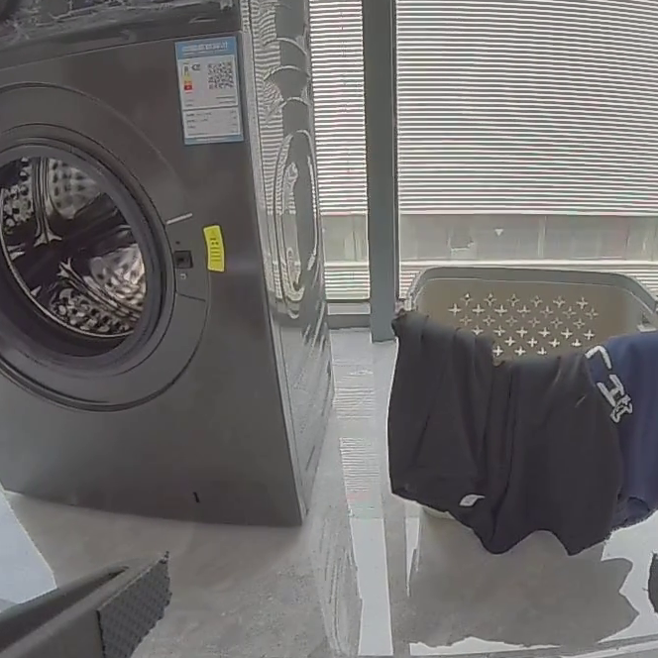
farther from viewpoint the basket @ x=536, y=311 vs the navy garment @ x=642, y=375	The basket
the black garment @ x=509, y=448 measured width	29.4 cm
